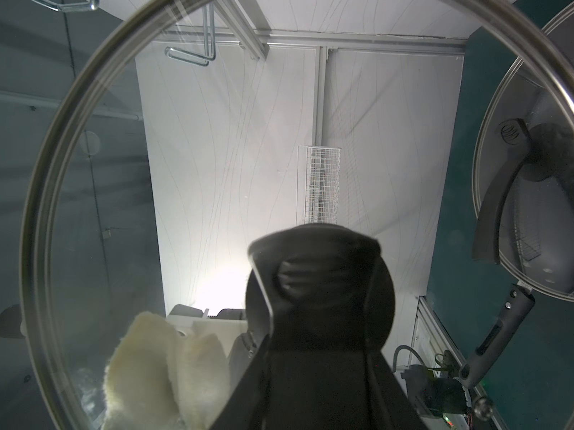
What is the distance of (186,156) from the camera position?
33.49 inches

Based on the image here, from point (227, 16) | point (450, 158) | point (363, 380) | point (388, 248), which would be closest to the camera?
point (363, 380)

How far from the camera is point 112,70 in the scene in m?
0.12

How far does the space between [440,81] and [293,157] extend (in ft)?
1.52

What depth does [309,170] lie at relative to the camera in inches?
30.12

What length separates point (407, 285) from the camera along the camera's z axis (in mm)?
802

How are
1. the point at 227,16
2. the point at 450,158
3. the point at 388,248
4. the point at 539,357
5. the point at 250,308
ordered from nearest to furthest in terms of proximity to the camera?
the point at 250,308 < the point at 539,357 < the point at 227,16 < the point at 450,158 < the point at 388,248

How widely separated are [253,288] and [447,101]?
798 mm

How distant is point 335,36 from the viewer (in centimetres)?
64.2

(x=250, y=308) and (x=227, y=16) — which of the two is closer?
(x=250, y=308)

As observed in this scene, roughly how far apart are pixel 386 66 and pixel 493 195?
543 mm

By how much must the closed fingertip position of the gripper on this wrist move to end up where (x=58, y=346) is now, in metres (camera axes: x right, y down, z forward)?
(-0.117, 0.008, 0.030)

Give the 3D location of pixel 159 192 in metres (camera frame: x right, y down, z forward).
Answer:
(-0.448, -0.074, 0.907)

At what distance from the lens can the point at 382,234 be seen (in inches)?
30.51

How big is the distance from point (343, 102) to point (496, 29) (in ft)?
2.11

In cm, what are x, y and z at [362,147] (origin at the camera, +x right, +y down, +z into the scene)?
(23.6, -19.4, 72.4)

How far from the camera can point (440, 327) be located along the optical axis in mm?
662

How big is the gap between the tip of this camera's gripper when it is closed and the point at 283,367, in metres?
0.03

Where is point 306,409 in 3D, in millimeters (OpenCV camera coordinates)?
(6, 50, 67)

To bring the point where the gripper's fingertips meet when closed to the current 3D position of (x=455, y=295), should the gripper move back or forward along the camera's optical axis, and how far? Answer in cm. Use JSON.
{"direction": "forward", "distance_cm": 50.9}

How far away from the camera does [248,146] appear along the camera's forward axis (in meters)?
0.79

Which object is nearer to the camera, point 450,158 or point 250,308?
point 250,308

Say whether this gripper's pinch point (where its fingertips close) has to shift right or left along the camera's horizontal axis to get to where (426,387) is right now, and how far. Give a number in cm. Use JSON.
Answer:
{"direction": "right", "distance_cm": 28.2}

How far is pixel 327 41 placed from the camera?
65.0 cm

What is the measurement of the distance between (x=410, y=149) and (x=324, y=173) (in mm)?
268

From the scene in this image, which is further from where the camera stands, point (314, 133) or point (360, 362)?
point (314, 133)

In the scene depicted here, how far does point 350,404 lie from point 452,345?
73.0cm
